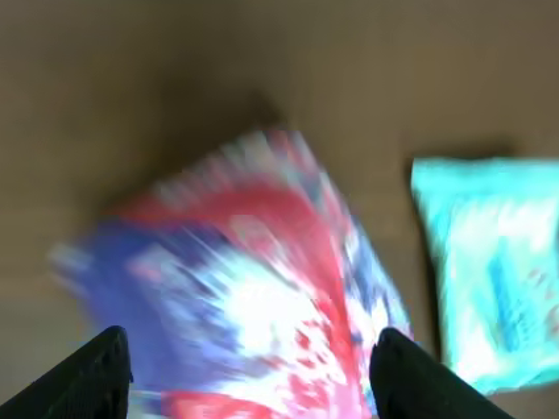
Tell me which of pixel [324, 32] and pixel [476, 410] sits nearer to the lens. The closer one is pixel [476, 410].
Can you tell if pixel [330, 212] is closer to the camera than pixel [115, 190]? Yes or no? Yes.
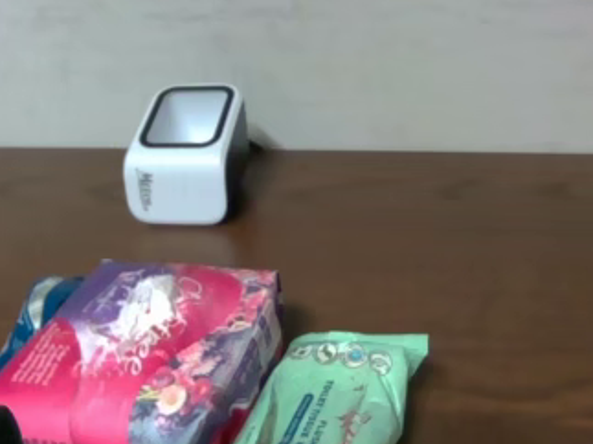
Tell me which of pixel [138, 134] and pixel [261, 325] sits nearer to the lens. The closer one is pixel [261, 325].
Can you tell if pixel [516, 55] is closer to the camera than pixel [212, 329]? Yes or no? No.
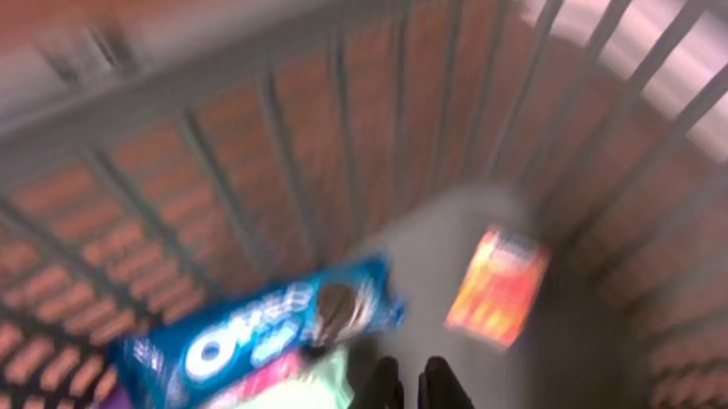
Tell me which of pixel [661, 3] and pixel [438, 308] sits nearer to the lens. The closer one is pixel [661, 3].
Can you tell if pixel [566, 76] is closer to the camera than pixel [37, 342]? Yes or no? No.
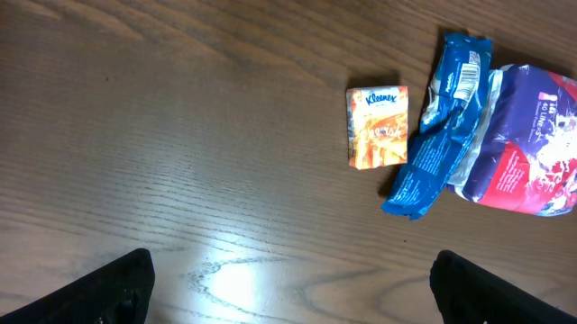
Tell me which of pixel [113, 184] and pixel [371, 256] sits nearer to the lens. The closer one is pixel [113, 184].
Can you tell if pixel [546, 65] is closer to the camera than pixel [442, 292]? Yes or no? No.
